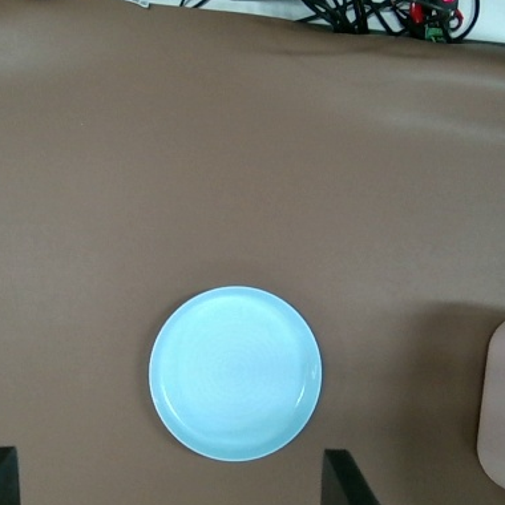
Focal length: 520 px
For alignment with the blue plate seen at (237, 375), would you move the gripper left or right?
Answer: The blue plate seen at (237, 375)? right.
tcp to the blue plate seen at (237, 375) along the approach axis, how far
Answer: Approximately 39.5 cm.
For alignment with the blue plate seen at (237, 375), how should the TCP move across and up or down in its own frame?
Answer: You'd move 4.8 cm to the right and 7.3 cm down.
